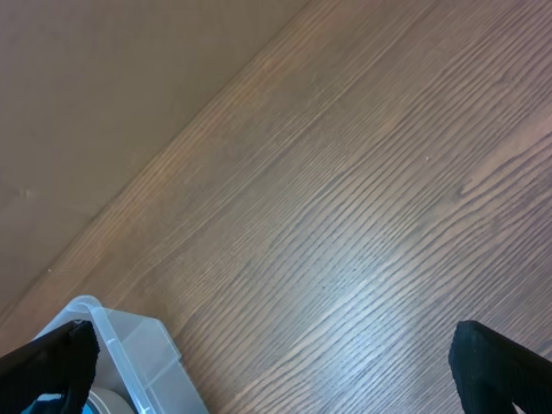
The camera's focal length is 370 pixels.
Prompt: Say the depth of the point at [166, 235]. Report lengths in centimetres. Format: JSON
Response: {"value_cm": 56.5}

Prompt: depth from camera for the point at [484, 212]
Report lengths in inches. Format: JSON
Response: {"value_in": 16.6}

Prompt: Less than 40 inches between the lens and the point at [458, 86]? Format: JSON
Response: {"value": true}

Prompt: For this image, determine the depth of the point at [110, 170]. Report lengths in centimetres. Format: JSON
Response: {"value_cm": 58.4}

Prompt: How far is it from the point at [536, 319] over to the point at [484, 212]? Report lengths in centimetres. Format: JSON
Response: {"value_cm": 11.9}

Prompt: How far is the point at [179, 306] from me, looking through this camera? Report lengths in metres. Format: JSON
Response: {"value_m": 0.522}

